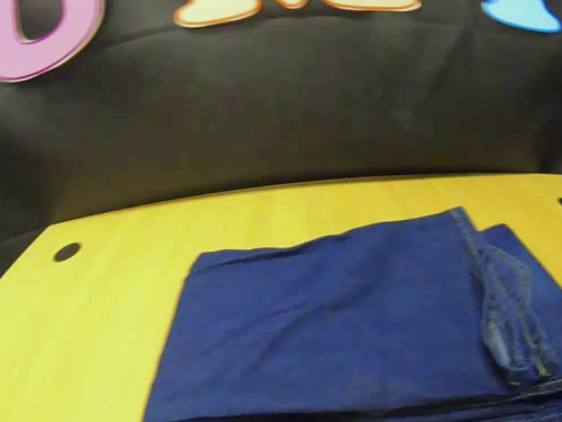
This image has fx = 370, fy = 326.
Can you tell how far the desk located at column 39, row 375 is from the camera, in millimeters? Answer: 266
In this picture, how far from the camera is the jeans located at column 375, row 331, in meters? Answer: 0.214
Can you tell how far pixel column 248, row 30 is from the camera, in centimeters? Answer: 42.9
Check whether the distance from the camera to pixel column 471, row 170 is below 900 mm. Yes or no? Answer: Yes.
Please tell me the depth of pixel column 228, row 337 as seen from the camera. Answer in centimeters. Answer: 24.0
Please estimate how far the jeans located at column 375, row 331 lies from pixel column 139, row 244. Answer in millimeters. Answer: 373
